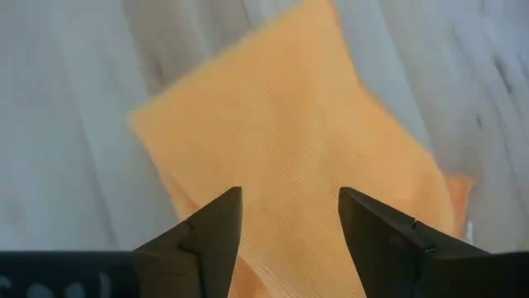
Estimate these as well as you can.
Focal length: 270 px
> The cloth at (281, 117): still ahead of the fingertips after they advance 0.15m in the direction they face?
No.
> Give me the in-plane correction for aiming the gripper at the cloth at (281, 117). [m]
0.001m to the left; 0.016m up.
